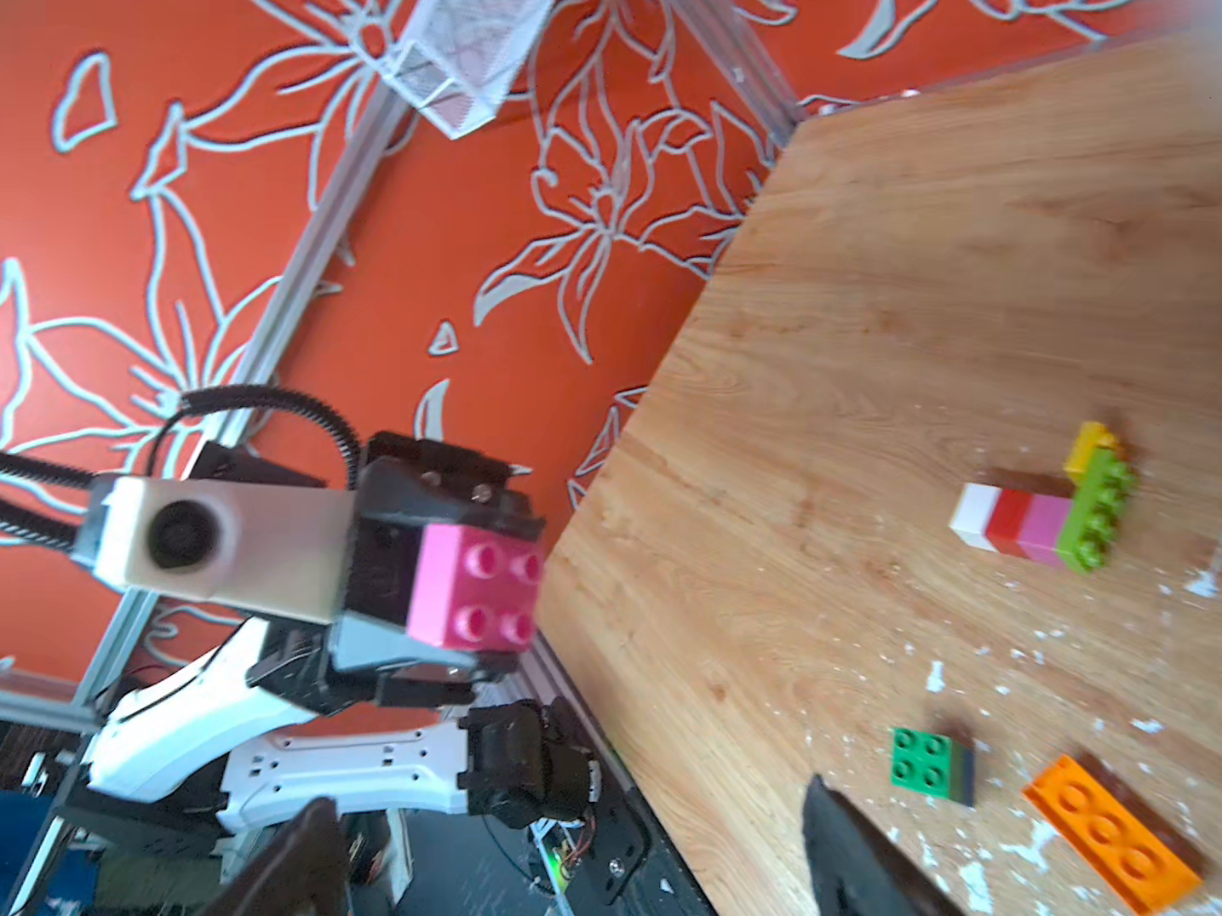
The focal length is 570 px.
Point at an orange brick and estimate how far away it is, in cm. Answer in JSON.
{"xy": [1150, 878], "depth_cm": 27.2}
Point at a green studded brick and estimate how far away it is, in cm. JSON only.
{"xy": [1087, 534], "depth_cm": 33.2}
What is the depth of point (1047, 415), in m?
0.396
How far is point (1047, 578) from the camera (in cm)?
36.0
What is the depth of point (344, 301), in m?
0.647
